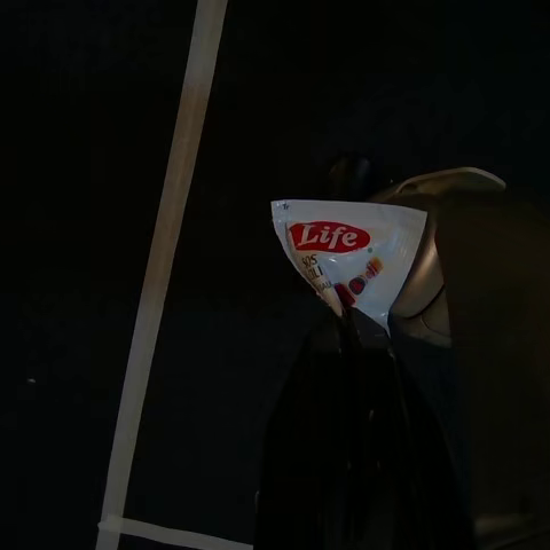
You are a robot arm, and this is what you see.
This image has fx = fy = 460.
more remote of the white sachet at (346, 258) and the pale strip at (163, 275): pale strip
